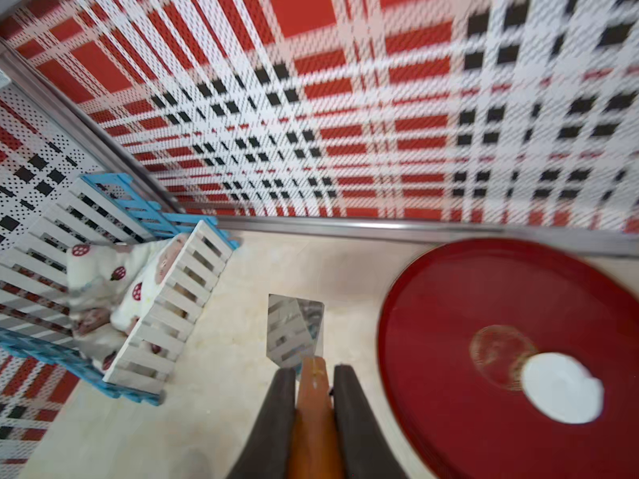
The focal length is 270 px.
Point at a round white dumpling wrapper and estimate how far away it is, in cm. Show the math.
Position in the image: (563, 391)
Edges: (542, 412), (582, 365)
Size in the image = sqrt((582 - 542)^2 + (412 - 365)^2) = 62 px
True size: about 6.7 cm
Distance = focal length * true size / size in the image = 270 * 6.7 / 62 = 29.2 cm
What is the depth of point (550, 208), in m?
0.406
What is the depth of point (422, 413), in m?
0.321
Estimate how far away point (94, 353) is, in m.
0.476
